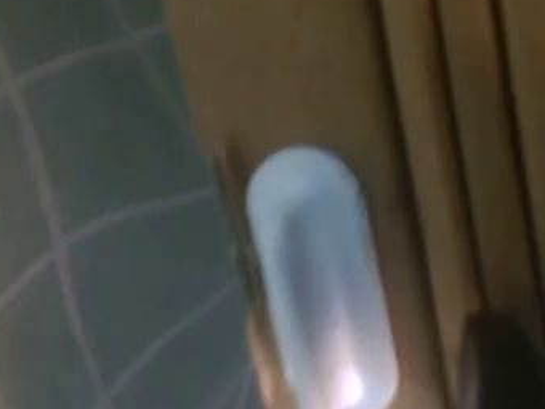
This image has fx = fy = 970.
Input: What depth does the camera see the point at (x=366, y=396) at?
Output: The image puts the point at (x=366, y=396) at a depth of 12.3 cm.
Input: From where the camera stands, is the point at (x=536, y=403) or the point at (x=465, y=319) closer?
Output: Of the point at (x=536, y=403) and the point at (x=465, y=319), the lower depth value goes to the point at (x=536, y=403).
Input: Estimate, in the real 3D scene, the distance from the point at (x=536, y=403) to the point at (x=366, y=396).
Output: The point at (x=536, y=403) and the point at (x=366, y=396) are 3.7 cm apart.
Input: Say the depth of the point at (x=521, y=360).
Output: The point at (x=521, y=360) has a depth from the camera of 9.8 cm.
